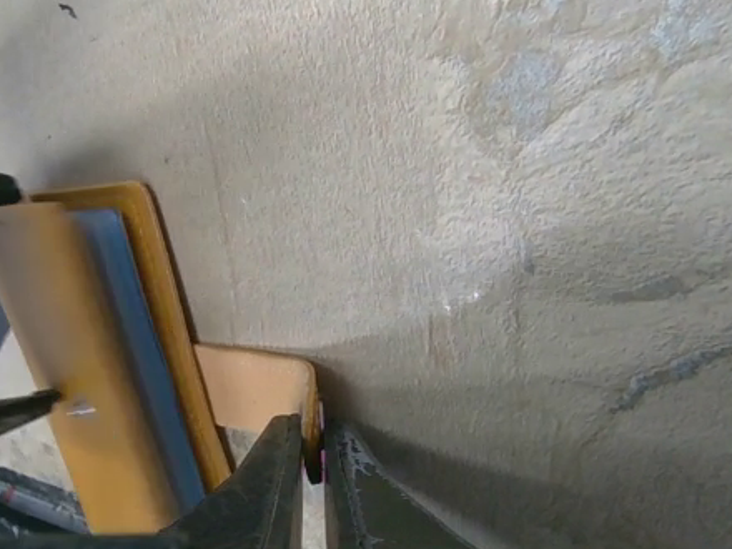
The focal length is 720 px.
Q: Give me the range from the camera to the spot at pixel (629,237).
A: Roughly 98 millimeters.
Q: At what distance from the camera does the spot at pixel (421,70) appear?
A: It's 109 millimeters away.
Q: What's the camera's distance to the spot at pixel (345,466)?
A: That's 111 millimeters.
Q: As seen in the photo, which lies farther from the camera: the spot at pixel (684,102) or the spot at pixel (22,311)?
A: The spot at pixel (22,311), I'd say.
